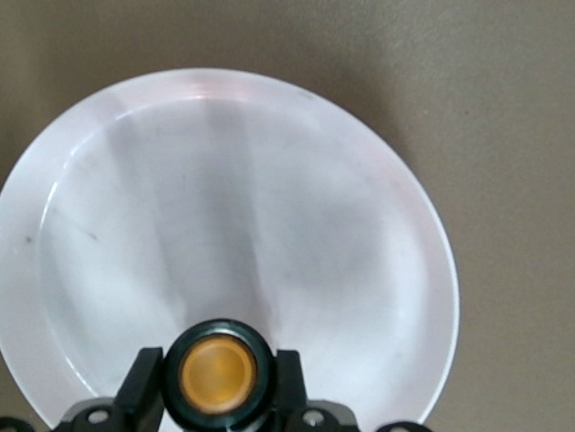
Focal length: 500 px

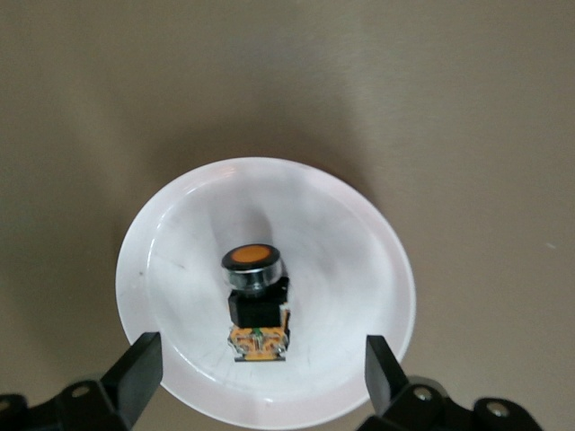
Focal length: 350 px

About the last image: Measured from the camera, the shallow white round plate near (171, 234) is 22 cm away.
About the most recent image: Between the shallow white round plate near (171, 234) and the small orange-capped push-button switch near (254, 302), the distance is 7 cm.
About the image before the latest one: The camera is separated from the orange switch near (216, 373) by 14 cm.
